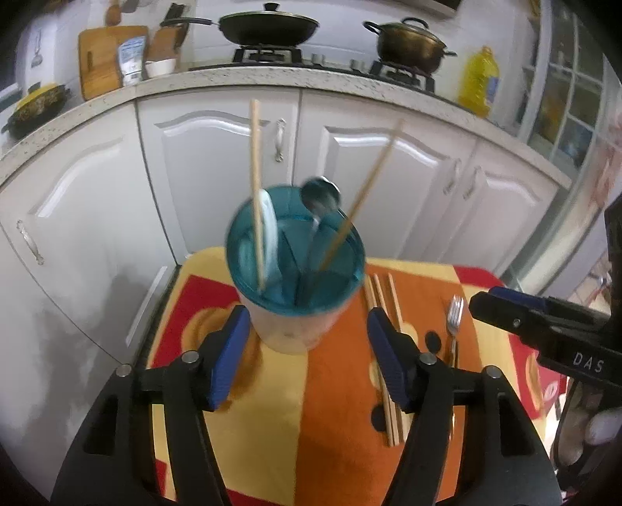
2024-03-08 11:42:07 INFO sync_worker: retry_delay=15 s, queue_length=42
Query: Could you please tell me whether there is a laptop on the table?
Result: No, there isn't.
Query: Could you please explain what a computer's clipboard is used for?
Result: It temporarily holds copied or cut content so that it can be pasted elsewhere.
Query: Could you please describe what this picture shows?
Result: A wrist or gripper camera view shows black gripper fingers in front of a colourful table holding a cup of utensils, chopsticks and a fork, with white kitchen cabinets and a stove behind.
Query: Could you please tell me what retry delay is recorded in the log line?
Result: The recorded retry delay is 15 s.
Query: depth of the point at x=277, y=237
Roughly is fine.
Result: 25 cm
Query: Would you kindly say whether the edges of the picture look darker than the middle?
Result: Yes, the corners are darker.
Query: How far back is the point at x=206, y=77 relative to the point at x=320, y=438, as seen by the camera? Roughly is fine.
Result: 19 cm
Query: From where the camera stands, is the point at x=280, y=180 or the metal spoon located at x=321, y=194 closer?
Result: the metal spoon located at x=321, y=194
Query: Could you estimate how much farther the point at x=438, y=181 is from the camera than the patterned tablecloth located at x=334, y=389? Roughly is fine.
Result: 32 cm
